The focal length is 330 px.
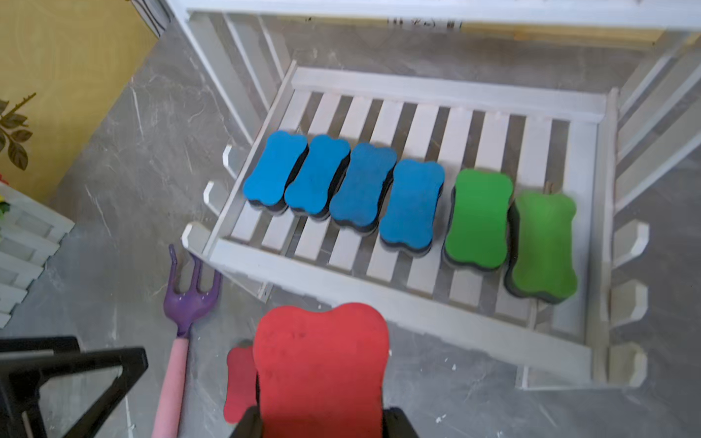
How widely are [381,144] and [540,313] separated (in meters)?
0.17

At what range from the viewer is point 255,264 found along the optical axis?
0.858 feet

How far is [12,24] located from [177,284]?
451mm

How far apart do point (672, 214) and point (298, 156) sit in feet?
1.32

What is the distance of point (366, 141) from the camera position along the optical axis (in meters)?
0.32

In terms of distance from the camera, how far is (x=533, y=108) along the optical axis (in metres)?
0.30

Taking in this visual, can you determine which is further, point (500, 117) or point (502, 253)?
point (500, 117)

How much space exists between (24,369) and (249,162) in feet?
0.68

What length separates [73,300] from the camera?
426 millimetres

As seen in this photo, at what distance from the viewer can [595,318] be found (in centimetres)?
22.0

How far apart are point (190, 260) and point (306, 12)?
1.163ft

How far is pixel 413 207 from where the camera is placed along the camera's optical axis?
0.26 metres

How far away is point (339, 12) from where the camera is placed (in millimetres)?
176

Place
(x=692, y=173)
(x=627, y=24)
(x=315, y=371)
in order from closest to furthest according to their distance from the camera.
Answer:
(x=315, y=371), (x=627, y=24), (x=692, y=173)

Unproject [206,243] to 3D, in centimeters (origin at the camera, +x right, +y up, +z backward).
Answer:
(-12.0, -1.9, -26.6)

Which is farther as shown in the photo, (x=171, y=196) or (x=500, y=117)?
(x=171, y=196)

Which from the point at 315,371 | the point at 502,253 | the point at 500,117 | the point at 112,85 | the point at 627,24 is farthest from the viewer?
the point at 112,85

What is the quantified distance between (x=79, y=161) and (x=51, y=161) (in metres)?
0.06

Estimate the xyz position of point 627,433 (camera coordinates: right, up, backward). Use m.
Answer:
(0.243, -0.178, -0.311)

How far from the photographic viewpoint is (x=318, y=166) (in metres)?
0.29

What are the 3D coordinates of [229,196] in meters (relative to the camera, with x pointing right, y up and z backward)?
(-0.107, 0.018, -0.284)

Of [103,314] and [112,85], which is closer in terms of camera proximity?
[103,314]

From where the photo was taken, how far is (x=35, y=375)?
0.459ft
